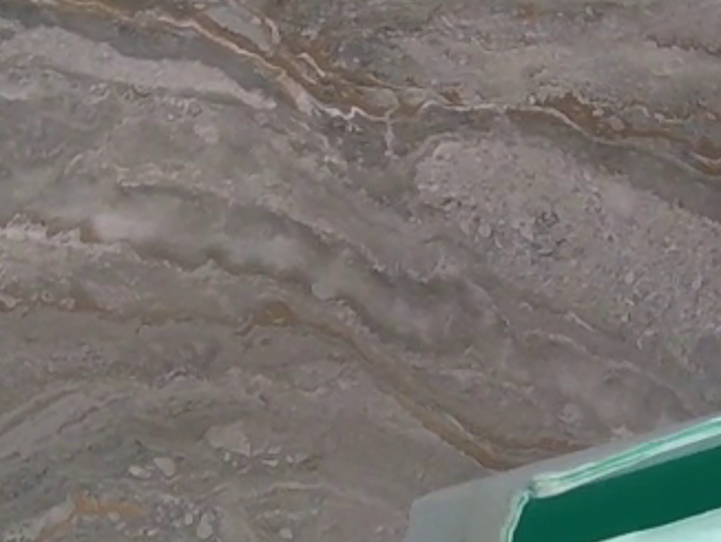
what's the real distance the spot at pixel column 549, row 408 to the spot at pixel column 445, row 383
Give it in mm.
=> 29
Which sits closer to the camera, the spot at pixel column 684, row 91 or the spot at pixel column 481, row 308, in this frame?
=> spot at pixel column 481, row 308
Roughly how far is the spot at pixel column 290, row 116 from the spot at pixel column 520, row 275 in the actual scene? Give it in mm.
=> 80
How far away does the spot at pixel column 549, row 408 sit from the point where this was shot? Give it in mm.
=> 228
